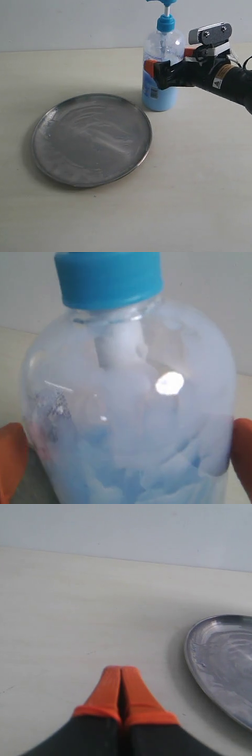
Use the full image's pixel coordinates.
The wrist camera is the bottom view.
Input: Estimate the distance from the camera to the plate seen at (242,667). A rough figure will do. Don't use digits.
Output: Three hundred seventy-nine millimetres
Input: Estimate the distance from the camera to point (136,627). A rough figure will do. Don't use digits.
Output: Four hundred thirty-one millimetres
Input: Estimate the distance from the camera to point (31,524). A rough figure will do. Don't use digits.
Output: Five hundred ninety-one millimetres
